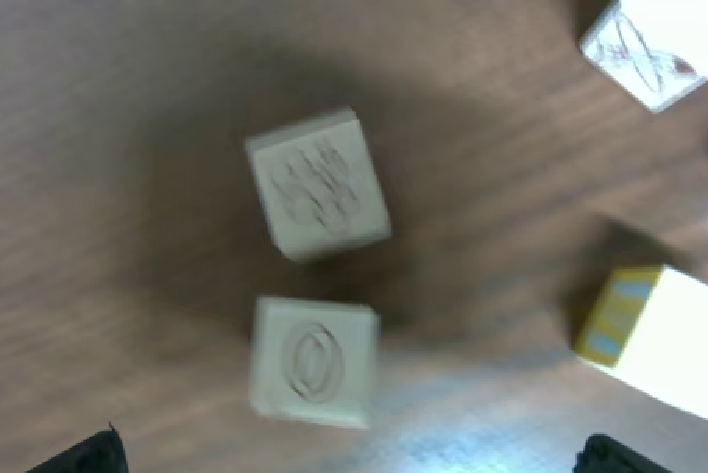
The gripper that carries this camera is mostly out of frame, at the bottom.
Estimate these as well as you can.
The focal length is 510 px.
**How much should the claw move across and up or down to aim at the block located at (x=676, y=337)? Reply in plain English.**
For a straight-on approach to the block located at (x=676, y=337), shift the end effector 3 inches to the right and 0 inches up.

